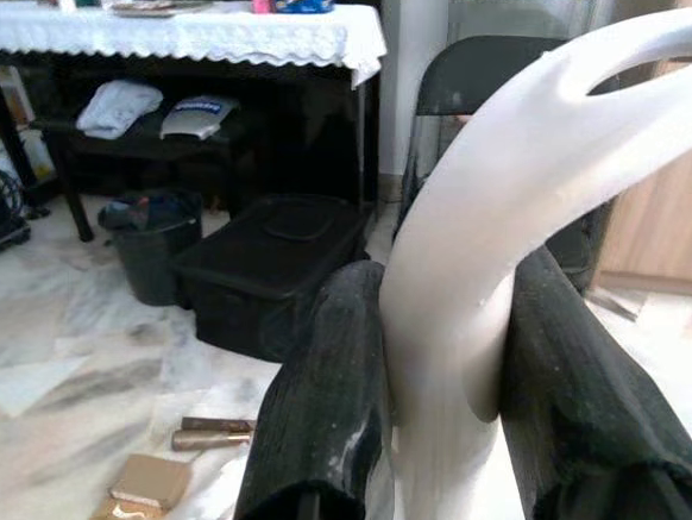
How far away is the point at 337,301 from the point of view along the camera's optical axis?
72mm

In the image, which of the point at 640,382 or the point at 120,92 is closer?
the point at 640,382

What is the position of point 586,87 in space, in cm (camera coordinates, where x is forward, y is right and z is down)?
(6.3, 3.3, -2.4)

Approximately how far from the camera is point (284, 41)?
1075 millimetres

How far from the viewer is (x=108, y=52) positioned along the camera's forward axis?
121.5 centimetres

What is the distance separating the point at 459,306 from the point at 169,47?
129.7 centimetres

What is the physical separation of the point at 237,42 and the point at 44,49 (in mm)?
593

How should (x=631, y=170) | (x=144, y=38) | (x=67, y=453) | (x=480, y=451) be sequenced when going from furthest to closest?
1. (x=144, y=38)
2. (x=67, y=453)
3. (x=480, y=451)
4. (x=631, y=170)

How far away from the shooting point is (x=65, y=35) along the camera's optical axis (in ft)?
4.121

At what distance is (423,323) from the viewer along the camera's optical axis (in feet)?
0.217

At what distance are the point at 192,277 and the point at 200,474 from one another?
0.407 metres

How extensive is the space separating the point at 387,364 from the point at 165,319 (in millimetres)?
1274

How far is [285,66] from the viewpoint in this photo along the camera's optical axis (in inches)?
43.90

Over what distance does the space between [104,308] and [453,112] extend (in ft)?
3.368

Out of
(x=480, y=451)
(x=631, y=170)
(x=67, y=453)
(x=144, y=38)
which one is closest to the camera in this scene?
(x=631, y=170)

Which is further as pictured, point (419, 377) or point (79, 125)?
point (79, 125)

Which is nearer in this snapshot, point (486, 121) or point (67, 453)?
point (486, 121)

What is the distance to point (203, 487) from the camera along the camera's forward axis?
2.895 ft

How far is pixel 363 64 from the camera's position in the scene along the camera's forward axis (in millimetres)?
1064

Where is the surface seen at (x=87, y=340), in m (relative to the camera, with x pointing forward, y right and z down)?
(1.185, -0.639, 0.199)

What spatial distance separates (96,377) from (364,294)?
1191 millimetres

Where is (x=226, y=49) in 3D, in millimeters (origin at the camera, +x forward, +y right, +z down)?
(1121, -286, -505)

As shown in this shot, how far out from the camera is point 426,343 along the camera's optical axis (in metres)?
0.068
